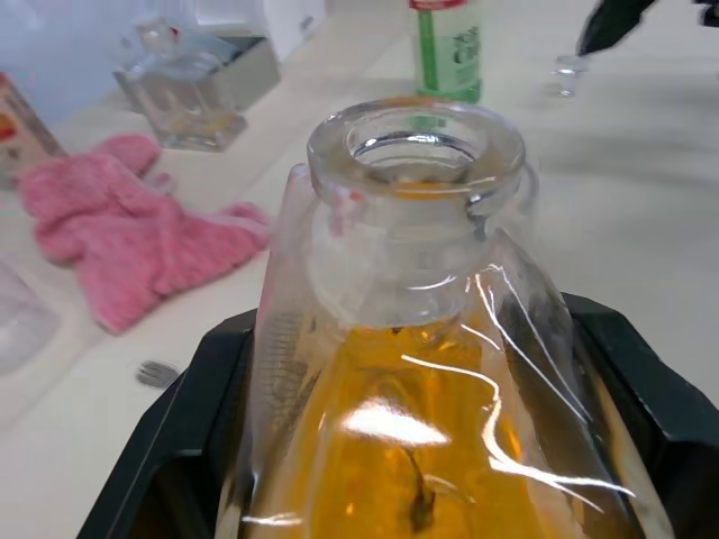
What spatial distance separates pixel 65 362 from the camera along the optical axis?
0.302 m

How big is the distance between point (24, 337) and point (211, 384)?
31.9cm

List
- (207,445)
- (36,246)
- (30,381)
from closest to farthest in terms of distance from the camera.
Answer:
1. (207,445)
2. (30,381)
3. (36,246)

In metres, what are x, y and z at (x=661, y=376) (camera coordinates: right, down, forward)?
(0.045, 0.016, 0.064)

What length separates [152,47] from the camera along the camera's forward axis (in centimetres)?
42.7

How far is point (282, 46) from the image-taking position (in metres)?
0.596

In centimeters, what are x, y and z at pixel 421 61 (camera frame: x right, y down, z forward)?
(6.3, -18.9, 40.6)

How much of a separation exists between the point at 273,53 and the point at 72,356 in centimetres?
41.0

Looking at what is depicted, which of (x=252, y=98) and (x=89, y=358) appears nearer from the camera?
(x=89, y=358)

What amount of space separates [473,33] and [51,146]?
1.447ft

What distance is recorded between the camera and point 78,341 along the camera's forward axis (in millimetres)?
313

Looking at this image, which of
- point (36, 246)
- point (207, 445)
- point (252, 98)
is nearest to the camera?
point (207, 445)

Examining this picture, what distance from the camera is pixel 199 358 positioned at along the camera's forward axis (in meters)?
0.069

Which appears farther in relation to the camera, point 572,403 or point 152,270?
point 152,270

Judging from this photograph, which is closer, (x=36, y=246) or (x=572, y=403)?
(x=572, y=403)

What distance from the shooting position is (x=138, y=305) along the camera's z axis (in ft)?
0.996

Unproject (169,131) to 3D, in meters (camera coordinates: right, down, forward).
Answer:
(-0.195, -0.143, 0.469)

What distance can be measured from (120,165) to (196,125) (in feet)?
0.281

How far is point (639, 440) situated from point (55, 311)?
1.261 ft

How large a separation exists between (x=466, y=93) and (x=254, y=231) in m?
0.241

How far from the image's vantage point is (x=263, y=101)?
52.9 centimetres

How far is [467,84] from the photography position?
16.15 inches

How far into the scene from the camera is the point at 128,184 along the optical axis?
1.301ft
